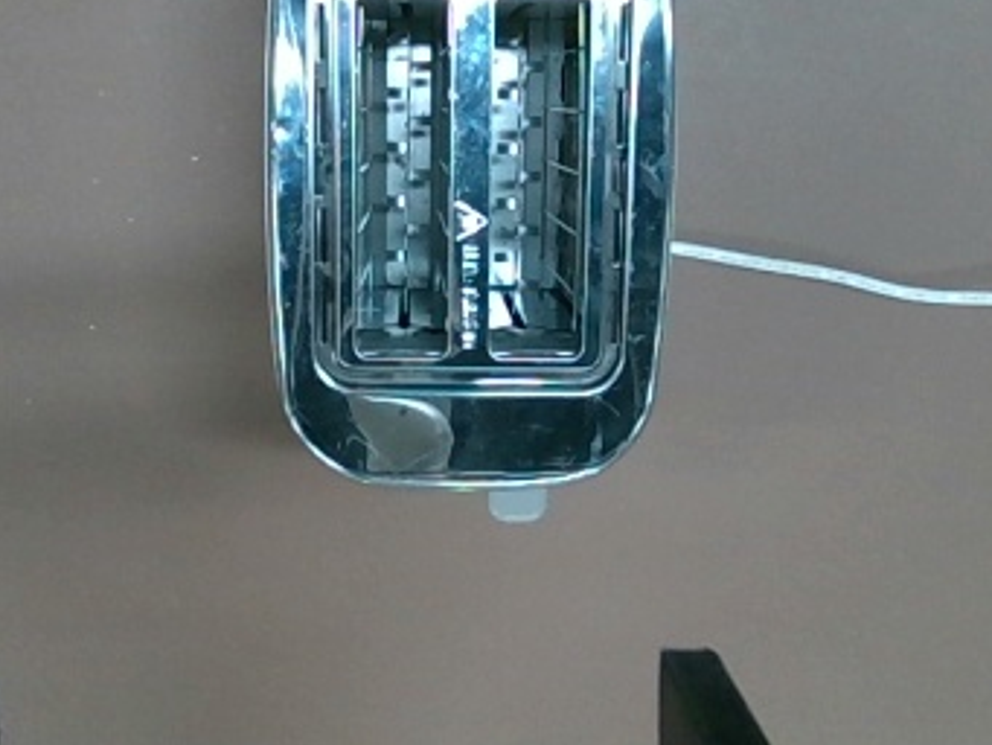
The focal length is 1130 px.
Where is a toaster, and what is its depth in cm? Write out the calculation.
Pixel: (466, 155)
Edges: (266, 162), (673, 162)
Size in pixels = 673 − 266 = 407 px
Physical size ≈ 15.5 cm
Depth = focal length × physical size ÷ size in pixels = 1130 × 15.5 ÷ 407 = 43.0 cm
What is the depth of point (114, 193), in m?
0.610
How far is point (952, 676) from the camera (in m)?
0.645
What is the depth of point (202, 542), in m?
0.639
